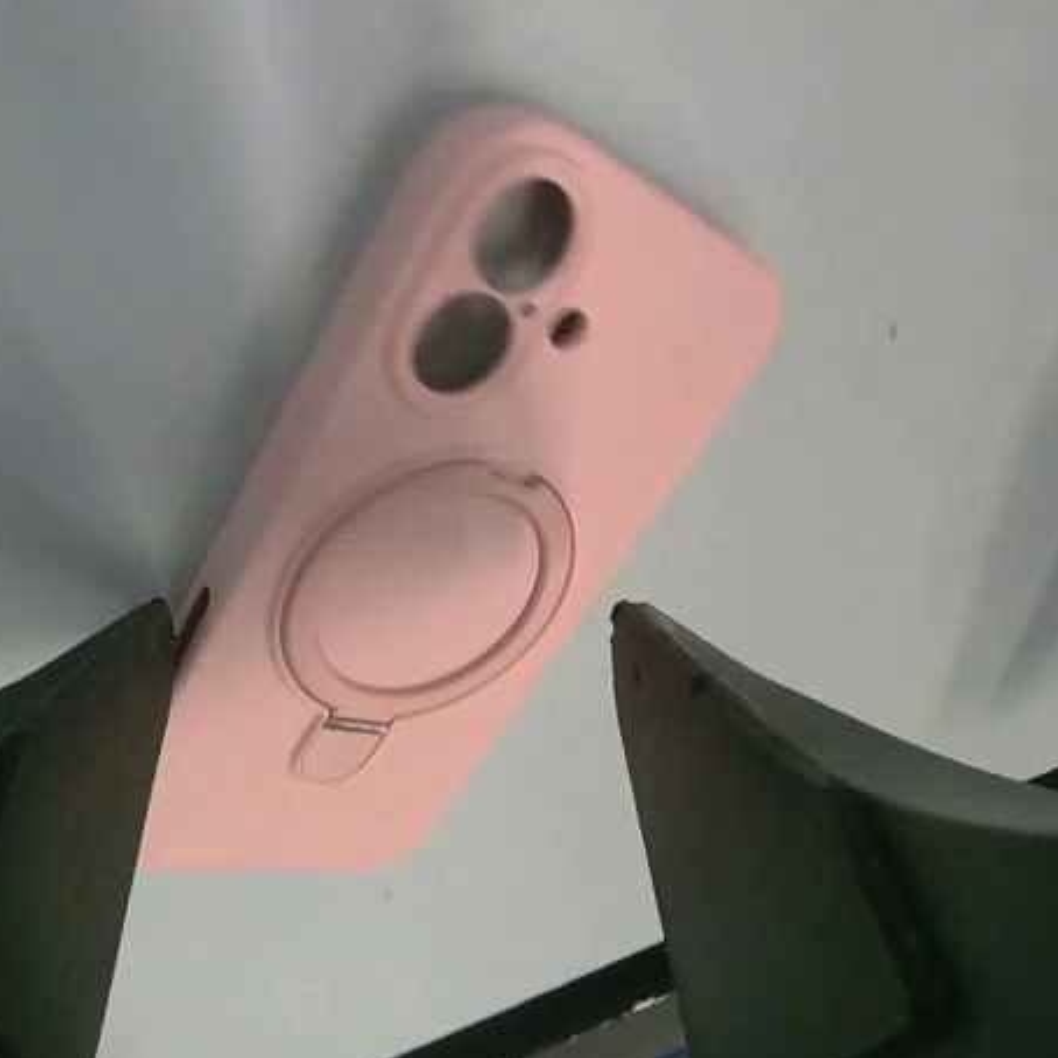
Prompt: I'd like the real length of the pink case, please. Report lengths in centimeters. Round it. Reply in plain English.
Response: The physical length of the pink case comes to roughly 15 cm.

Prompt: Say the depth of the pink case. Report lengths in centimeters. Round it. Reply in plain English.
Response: The pink case sits 15 cm from the camera.

